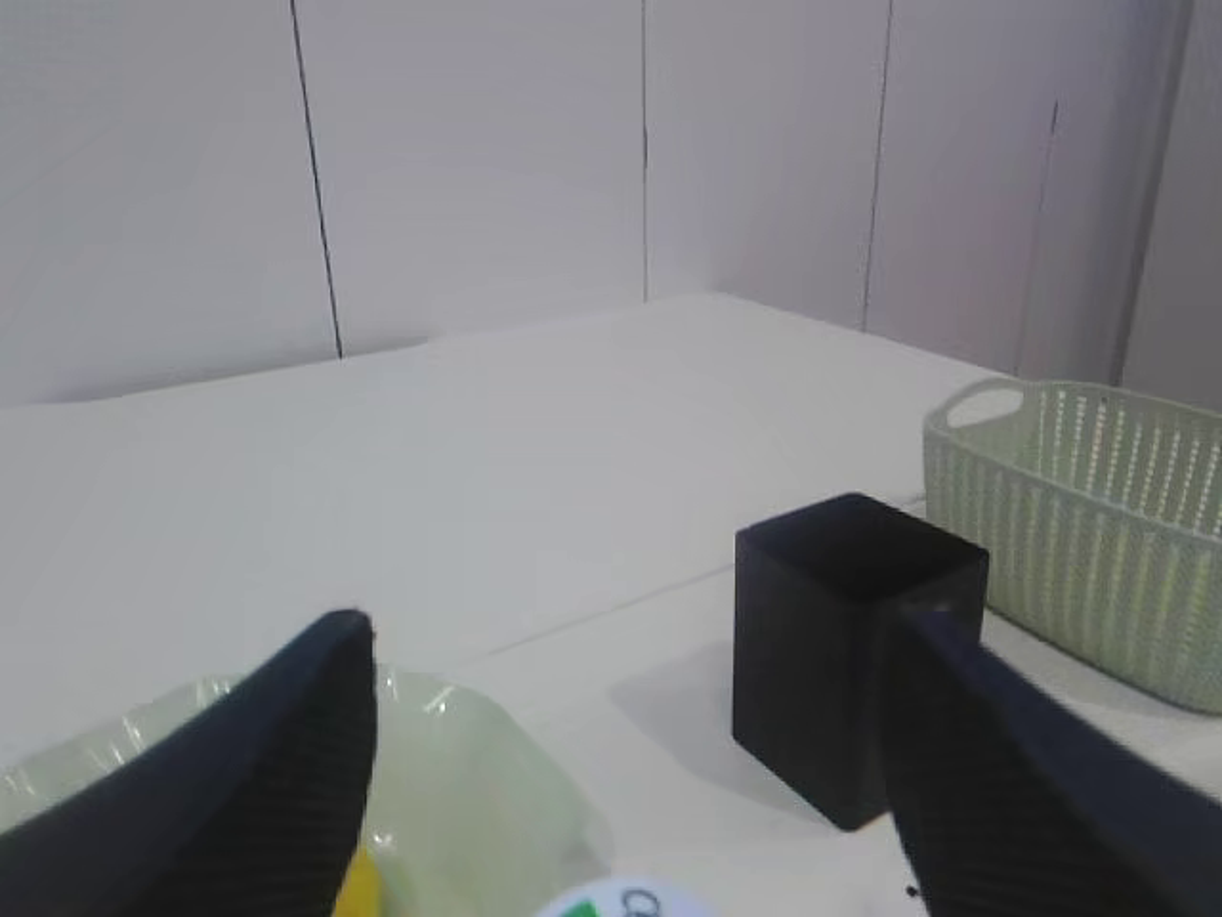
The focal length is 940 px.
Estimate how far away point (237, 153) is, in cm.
90.0
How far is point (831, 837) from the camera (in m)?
0.368
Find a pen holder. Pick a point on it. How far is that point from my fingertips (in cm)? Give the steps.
Where the fingertips would meet: at (629, 674), depth ≈ 12.0 cm
Pen holder: at (829, 572), depth ≈ 36.8 cm
Ahead = object depth - fingertip depth = 36.8 - 12.0 = 24.8 cm
Right of the fingertips ≈ 8.3 cm
Down from the fingertips ≈ 2.5 cm
Total distance = sqrt(ahead^2 + right^2 + down^2) = sqrt(24.8^2 + 8.3^2 + 2.5^2) = 26.3 cm
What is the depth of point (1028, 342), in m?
1.679
